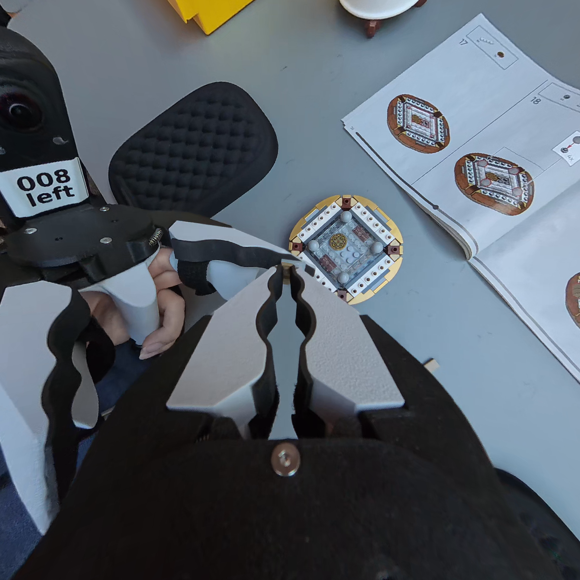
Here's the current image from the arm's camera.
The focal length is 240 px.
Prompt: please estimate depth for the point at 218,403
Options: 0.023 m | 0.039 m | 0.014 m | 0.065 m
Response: 0.065 m

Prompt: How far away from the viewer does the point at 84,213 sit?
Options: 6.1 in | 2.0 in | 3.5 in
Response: 6.1 in

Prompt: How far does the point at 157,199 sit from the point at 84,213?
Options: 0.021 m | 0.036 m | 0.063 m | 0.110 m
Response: 0.110 m

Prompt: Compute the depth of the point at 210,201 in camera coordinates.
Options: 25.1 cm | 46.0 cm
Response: 25.1 cm

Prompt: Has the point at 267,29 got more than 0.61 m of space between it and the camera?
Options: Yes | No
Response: No

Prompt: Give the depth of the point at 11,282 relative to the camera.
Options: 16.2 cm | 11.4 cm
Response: 11.4 cm

